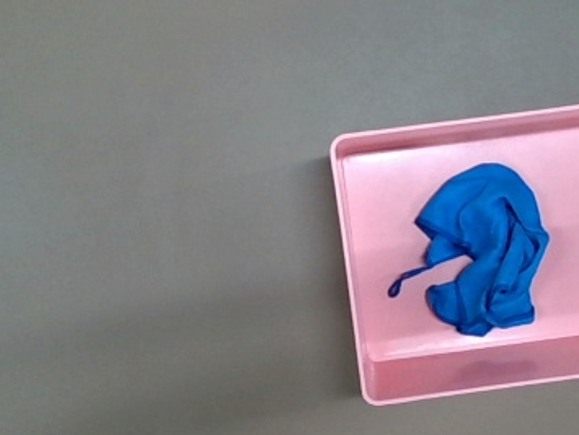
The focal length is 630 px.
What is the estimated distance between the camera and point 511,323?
617 millimetres

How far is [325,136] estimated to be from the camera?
644 mm

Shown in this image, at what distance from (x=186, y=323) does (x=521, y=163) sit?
38.2cm

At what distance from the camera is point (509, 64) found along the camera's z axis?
2.053 ft

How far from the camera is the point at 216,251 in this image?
25.94 inches

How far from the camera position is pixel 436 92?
2.077ft

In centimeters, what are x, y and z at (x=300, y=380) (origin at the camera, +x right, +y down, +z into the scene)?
(1.2, 17.4, 66.1)

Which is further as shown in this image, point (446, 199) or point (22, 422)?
point (22, 422)

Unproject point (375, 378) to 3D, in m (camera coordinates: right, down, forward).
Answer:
(0.085, 0.159, 0.608)

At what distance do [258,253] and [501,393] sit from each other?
0.979 feet

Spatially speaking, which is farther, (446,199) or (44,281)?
(44,281)

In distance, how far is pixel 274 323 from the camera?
659 millimetres

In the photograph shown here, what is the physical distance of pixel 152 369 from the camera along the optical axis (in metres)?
0.671

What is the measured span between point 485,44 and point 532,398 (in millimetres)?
370

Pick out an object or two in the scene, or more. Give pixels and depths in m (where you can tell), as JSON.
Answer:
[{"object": "pink bin", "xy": [359, 276]}, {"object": "blue trash", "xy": [481, 245], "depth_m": 0.605}]

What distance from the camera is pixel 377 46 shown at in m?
0.635

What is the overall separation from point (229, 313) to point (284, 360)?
77mm
